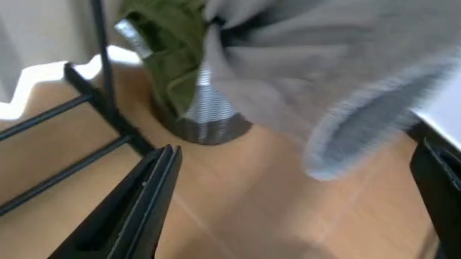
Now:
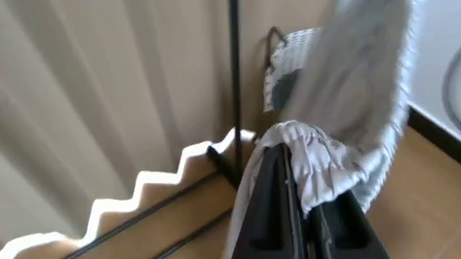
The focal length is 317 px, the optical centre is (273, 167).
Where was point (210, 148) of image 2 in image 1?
[68, 69]
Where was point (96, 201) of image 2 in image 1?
out of view
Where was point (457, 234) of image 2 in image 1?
[371, 172]
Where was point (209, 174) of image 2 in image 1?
[67, 101]
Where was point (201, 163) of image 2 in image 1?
[54, 87]
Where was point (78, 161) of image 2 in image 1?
out of view
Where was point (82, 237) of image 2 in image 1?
out of view
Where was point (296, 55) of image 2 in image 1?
out of view
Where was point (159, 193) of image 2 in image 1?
out of view
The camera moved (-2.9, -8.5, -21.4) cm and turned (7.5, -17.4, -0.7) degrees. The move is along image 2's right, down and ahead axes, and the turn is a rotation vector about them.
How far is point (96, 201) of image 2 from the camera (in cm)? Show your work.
Match in image 1: out of view, so can't triangulate
Depth by eye ≈ 100.7 cm
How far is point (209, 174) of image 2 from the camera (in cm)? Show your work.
Match in image 1: (67, 101)
Lens distortion: small
Without the rotation = (67, 101) rotated by (-7.5, 17.4, 0.7) degrees = (187, 148)
Shift in y = 148 - 174 = -26 px
Pixels from centre = 148 - 167 = -19 px
Depth = (focal length * move down - pixels from centre * move ahead) / shift = (317 * (-8.5) - (-19) * (-21.4)) / (-26) = (-2694.5 - 406.6) / (-26) = -3101.1 / (-26) = 119.3 cm
